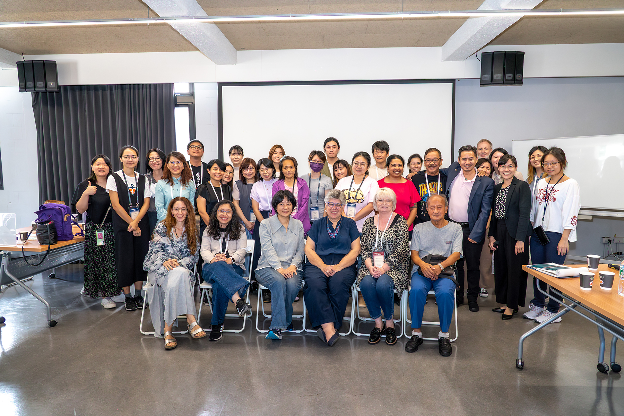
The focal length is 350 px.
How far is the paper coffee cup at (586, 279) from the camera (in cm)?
200.4
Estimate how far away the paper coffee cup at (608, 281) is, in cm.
202.0
